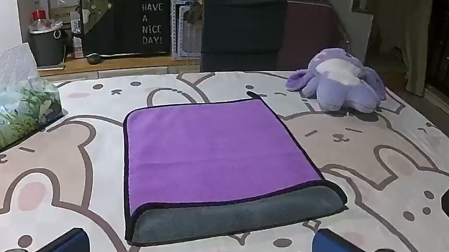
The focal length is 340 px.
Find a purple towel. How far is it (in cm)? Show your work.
Pixel: (192, 158)
Endpoints: (125, 178), (309, 159)
Span in the image = √((309 − 125)² + (178 − 159)²) = 185 px
Physical span ≈ 29.3 cm
Depth = focal length × physical span ÷ span in the image = 340 × 29.3 ÷ 185 = 53.8 cm
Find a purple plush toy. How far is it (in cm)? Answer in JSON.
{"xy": [336, 76], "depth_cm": 69.2}
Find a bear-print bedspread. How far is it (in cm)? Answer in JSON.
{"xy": [394, 164], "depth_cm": 54.0}
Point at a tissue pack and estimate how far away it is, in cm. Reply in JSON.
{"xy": [14, 103], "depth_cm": 52.3}
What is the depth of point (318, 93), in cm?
68.1
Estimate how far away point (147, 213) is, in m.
0.404
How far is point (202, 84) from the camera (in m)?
0.769
